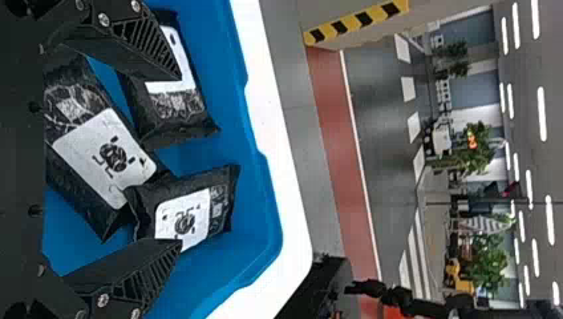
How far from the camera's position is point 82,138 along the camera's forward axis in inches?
8.33

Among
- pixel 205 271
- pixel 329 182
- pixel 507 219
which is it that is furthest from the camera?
pixel 507 219

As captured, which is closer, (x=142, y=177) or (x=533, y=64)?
(x=142, y=177)

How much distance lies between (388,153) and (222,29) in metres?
4.24

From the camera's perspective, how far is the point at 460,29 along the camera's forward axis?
28.852 feet

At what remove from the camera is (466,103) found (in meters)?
9.00

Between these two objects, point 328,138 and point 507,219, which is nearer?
point 328,138

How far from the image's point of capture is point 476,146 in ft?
23.54

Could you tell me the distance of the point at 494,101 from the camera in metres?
8.61

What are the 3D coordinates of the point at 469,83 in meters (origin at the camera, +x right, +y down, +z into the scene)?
(5.743, -2.354, 8.927)

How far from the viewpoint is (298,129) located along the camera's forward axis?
81.07 inches

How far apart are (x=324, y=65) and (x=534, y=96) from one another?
5539 mm

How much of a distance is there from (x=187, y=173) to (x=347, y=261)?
1601 mm

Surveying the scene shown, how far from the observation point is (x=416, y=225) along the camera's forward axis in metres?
5.36

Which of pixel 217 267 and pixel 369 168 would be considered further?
pixel 369 168

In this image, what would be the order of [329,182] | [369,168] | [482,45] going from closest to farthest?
[329,182] → [369,168] → [482,45]

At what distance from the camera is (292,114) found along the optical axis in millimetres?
2020

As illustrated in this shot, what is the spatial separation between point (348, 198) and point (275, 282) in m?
2.36

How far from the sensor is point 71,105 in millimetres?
208

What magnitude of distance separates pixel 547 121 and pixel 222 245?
22.551 ft

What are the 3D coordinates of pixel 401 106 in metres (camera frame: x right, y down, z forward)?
(2.226, -0.986, 5.508)

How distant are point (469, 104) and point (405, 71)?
12.997 ft

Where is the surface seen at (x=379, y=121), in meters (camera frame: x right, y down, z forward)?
(1.302, -0.512, 4.005)
